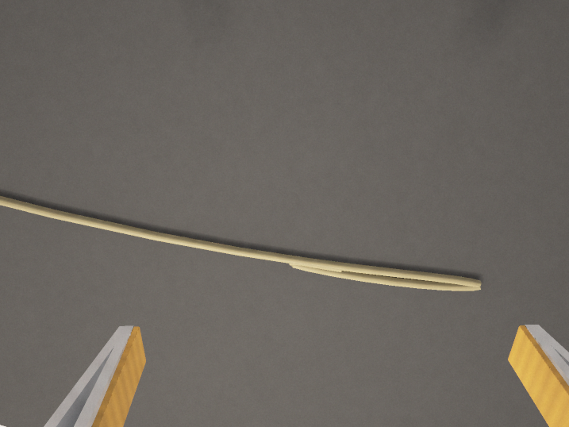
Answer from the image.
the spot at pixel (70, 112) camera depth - 145 mm
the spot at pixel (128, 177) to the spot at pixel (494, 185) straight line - 131 mm
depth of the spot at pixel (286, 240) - 167 mm
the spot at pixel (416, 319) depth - 185 mm
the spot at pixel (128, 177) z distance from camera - 155 mm
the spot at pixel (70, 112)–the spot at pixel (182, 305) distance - 87 mm
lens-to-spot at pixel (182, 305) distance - 183 mm
